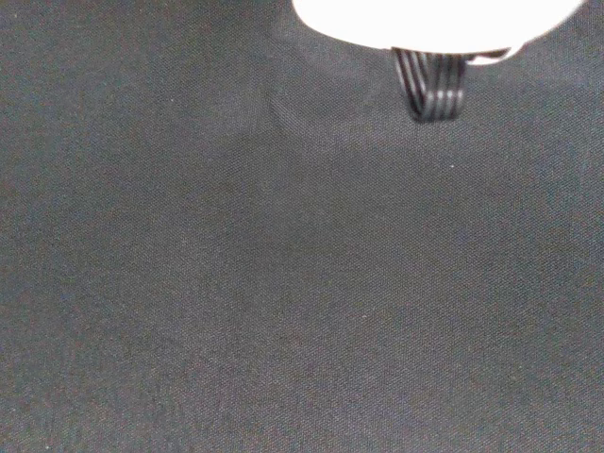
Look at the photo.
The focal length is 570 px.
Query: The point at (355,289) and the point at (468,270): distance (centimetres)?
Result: The distance is about 3.8 centimetres.
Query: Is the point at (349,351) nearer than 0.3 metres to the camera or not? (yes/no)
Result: Yes
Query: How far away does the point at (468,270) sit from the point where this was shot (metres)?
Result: 0.194 metres.
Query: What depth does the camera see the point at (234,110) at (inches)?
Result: About 8.0 inches.
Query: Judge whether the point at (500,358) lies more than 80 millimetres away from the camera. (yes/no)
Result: Yes
